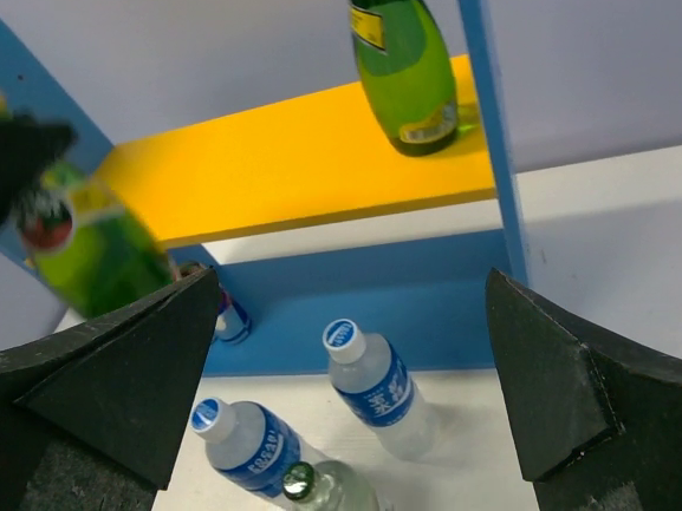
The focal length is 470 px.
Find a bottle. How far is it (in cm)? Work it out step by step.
Location: (369, 374)
Edges: (351, 408), (404, 368)
Size in the image = sqrt((404 - 351)^2 + (408 - 368)^2) = 66 px
True size ≈ 5.6 cm
Depth = focal length * true size / size in the image = 470 * 5.6 / 66 = 39.9 cm
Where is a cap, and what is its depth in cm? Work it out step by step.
Location: (345, 345)
Edges: (334, 321), (354, 361)
Size in the image = sqrt((354 - 334)^2 + (361 - 321)^2) = 45 px
True size ≈ 3.6 cm
Depth = focal length * true size / size in the image = 470 * 3.6 / 45 = 37.6 cm
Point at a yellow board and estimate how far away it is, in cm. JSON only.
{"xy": [311, 159], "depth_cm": 42.7}
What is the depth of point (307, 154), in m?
0.43
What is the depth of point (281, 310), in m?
0.68
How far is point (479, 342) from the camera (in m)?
0.54
